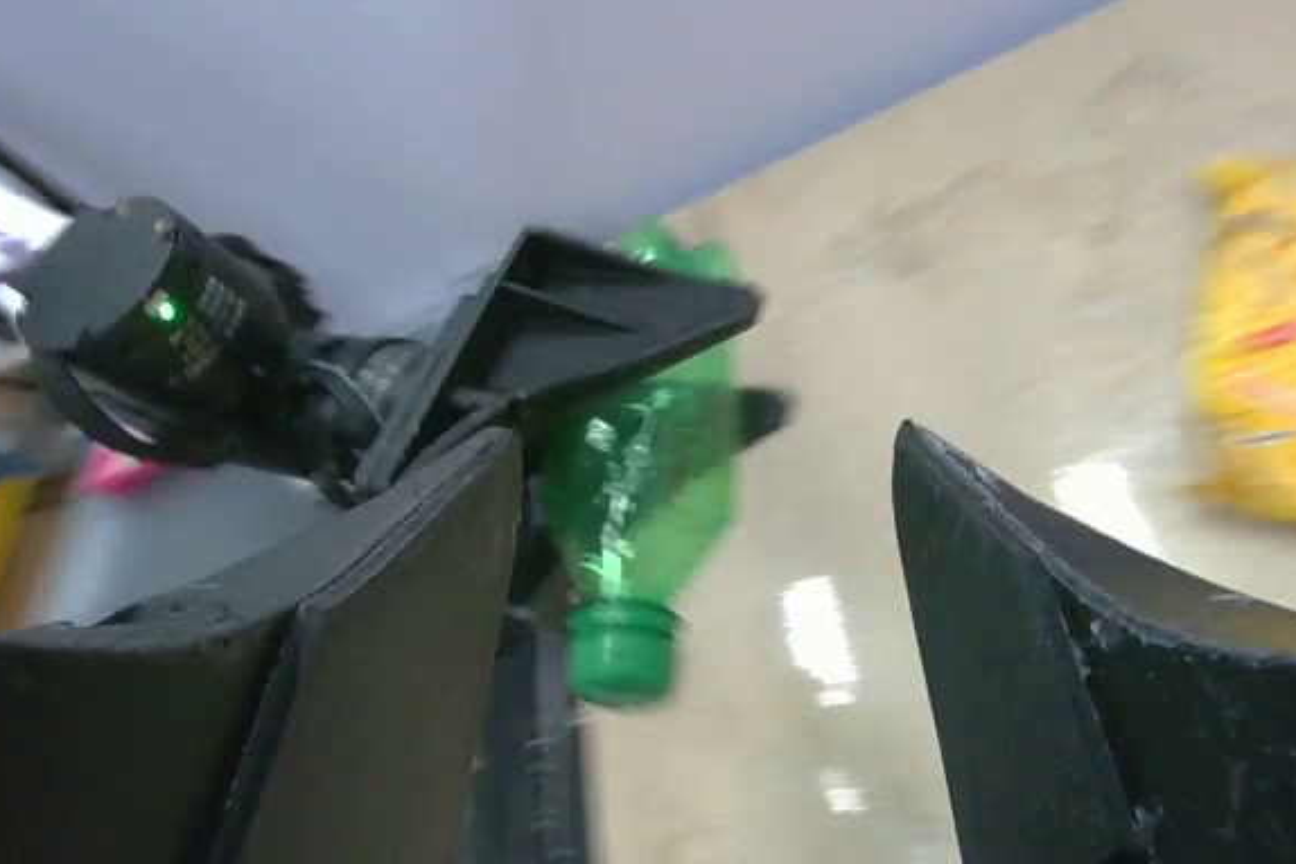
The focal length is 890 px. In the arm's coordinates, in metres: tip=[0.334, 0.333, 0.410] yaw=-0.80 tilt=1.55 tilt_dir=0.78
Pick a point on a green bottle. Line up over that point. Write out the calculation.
Green bottle: at (649, 459)
Going straight down, the gripper lands at: (1049, 829)
Error right in the image ≈ -0.062 m
Error up in the image ≈ 0.062 m
Image right, in the arm's axes = (cos(yaw), sin(yaw)) = (cos(-0.80), sin(-0.80)) = (0.697, -0.717)
Image up, in the arm's axes = (-sin(yaw), cos(yaw)) = (0.717, 0.697)
Move = error right * image right + error up * image up = -0.062 * (0.697, -0.717) + 0.062 * (0.717, 0.697) = (0.001, 0.088) m
New position = tip + move = (0.334, 0.333) + (0.001, 0.088) = (0.335, 0.421) m
Length of the move = sqrt(0.001^2 + 0.088^2) = 0.088 m
Lined up before the move (within 0.02 m)? 0.088 >= 0.02, so no
